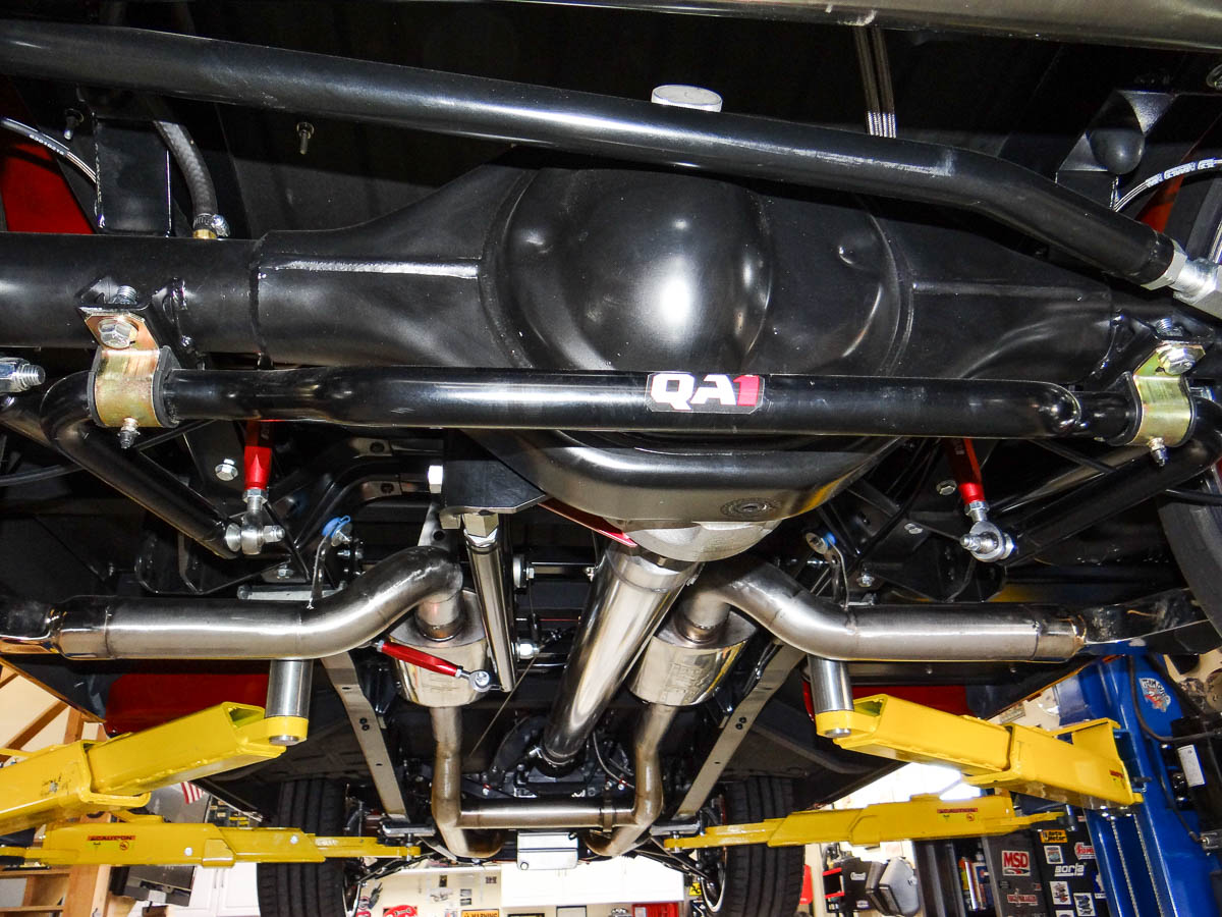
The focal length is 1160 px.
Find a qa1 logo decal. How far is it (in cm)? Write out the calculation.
Location: (704, 392)
Edge pixels: (646, 391), (763, 393)
Size in the image = sqrt((763 - 646)**2 + (393 - 391)**2) = 117 px
Actual size ~ 8.5 cm
Depth = focal length * actual size / size in the image = 1160 * 8.5 / 117 = 84.3 cm
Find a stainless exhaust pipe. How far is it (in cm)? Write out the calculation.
Location: (879, 623)
Edge pixels: (688, 593), (1080, 648)
Size in the image = sqrt((1080 - 688)**2 + (648 - 593)**2) = 396 px
Actual size ~ 47.5 cm
Depth = focal length * actual size / size in the image = 1160 * 47.5 / 396 = 139.1 cm
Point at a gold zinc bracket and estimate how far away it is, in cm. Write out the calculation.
Location: (126, 368)
Edge pixels: (120, 288), (133, 441)
Size in the image = sqrt((133 - 120)**2 + (441 - 288)**2) = 154 px
Actual size ~ 12.1 cm
Depth = focal length * actual size / size in the image = 1160 * 12.1 / 154 = 91.1 cm
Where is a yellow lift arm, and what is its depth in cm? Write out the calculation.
Location: (873, 823)
Edge pixels: (664, 842), (1056, 815)
Size in the image = sqrt((1056 - 664)**2 + (842 - 815)**2) = 393 px
Actual size ~ 77.3 cm
Depth = focal length * actual size / size in the image = 1160 * 77.3 / 393 = 228.2 cm
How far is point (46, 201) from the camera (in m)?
1.136
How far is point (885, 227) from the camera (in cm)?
100.9
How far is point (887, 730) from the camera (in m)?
1.565
